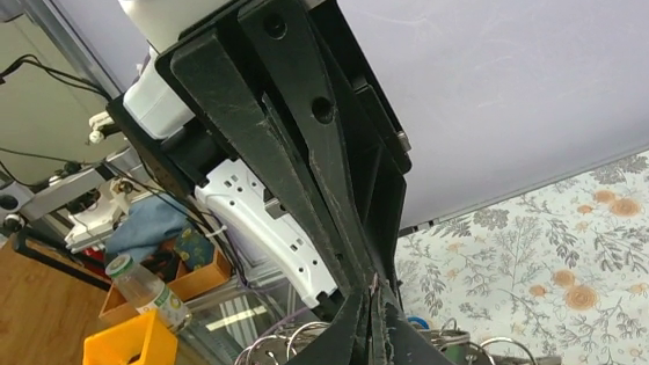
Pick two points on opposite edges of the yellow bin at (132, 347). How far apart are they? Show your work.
Physical size ≈ 15.9 cm
Edge pixels: (84, 341), (176, 339)
Size in pixels = √((176 − 84)² + (341 − 339)²) = 92 px
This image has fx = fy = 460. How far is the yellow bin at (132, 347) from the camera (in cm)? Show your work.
Distance from the camera = focal length × physical size / size in pixels = 460 × 15.9 / 92 = 79.5 cm
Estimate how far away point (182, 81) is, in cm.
16.2
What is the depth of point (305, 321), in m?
0.76
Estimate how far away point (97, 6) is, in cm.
60.7
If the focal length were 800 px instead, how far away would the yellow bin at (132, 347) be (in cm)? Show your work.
Distance from the camera = focal length × physical size / size in pixels = 800 × 15.9 / 92 = 138.3 cm
